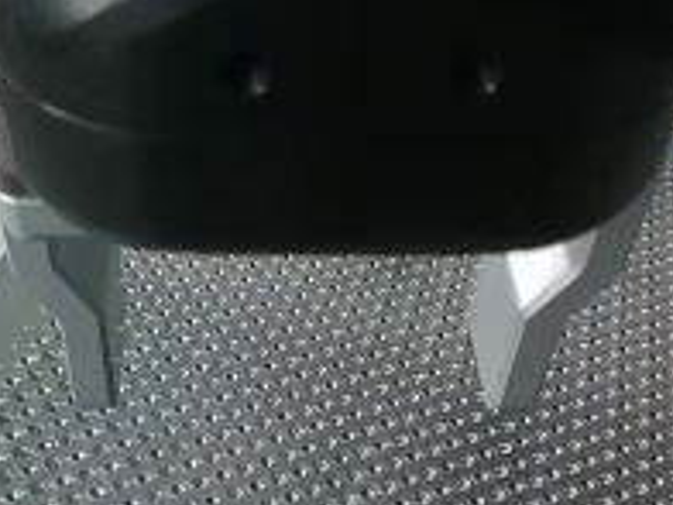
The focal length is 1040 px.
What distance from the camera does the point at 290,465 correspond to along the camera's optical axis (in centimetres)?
59.0

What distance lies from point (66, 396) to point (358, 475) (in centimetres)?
17.7

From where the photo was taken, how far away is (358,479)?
1.943 ft

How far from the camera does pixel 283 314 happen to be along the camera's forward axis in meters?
0.703

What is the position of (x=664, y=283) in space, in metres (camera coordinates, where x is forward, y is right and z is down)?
(0.816, 0.244, 0.024)

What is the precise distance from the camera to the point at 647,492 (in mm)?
628

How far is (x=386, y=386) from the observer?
2.176ft

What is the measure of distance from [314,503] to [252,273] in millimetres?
210

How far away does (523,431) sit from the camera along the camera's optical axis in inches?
25.70

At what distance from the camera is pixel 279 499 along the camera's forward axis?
56.8 centimetres

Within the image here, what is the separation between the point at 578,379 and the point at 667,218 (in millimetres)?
248

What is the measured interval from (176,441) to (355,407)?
0.117 metres

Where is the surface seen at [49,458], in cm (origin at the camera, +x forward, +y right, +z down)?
(56.0, -15.8, 11.4)

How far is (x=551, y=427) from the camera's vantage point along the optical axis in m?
0.659

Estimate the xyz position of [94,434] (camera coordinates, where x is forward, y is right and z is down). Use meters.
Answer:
(0.581, -0.138, 0.104)

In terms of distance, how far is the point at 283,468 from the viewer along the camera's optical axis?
58.7 centimetres
